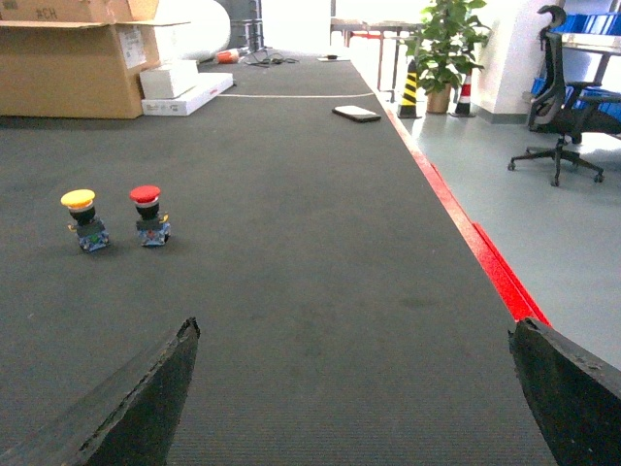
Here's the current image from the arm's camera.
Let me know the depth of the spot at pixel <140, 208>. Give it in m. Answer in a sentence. It's 0.50 m away.
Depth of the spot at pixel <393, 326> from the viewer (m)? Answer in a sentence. Its depth is about 0.40 m.
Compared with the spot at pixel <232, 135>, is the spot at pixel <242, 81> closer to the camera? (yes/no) no
